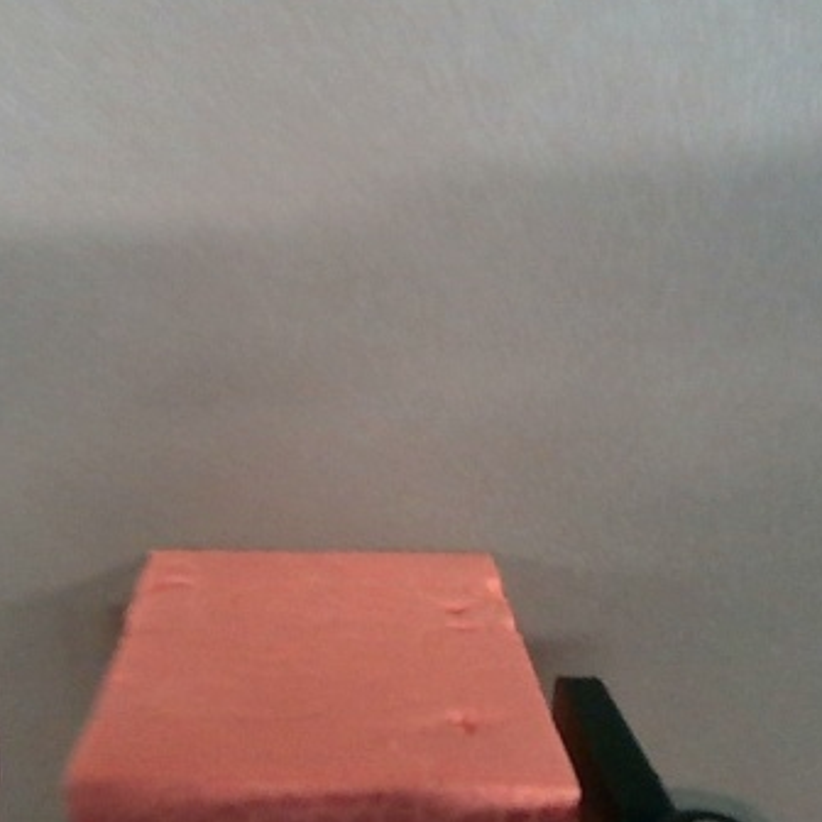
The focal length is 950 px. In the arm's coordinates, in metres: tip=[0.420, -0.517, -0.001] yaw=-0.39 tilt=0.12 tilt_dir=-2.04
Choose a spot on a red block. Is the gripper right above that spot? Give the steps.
Red block: at (324, 737)
Spot straight below the gripper: (279, 699)
Gap right in the image ≈ 0.009 m
Gap up in the image ≈ 0.024 m (measured in the arm's xy plane; from this camera angle, the point appears below the landing spot)
Image right, in the arm's axes = (cos(yaw), sin(yaw)) = (cos(-0.39), sin(-0.39)) = (0.925, -0.380)
Image up, in the arm's axes = (-sin(yaw), cos(yaw)) = (0.380, 0.925)
Move = gap right * image right + gap up * image up = 0.009 * (0.925, -0.380) + 0.024 * (0.380, 0.925) = (0.017, 0.019) m
New position = tip + move = (0.420, -0.517) + (0.017, 0.019) = (0.437, -0.498) m
Length of the move = sqrt(0.017^2 + 0.019^2) = 0.025 m
Lined up (within 0.02 m)? 0.025 >= 0.02, so no
